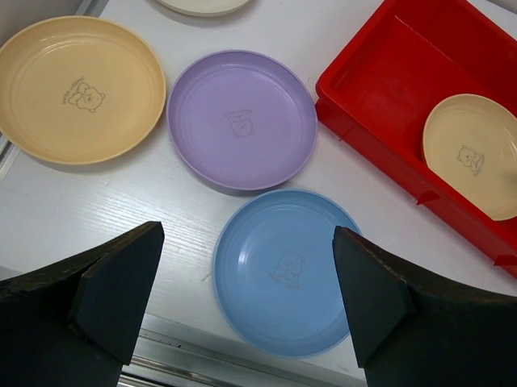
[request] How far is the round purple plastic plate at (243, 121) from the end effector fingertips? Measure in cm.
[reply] Approximately 31.0 cm.
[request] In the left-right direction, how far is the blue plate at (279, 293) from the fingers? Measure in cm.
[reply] 3.1 cm to the right.
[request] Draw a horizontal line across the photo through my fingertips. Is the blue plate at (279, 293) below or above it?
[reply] In the photo, the blue plate at (279, 293) is below the fingertips.
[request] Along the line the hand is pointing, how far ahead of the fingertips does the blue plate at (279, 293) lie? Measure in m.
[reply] That'd be 0.074 m.
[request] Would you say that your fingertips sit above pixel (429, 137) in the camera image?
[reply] No.
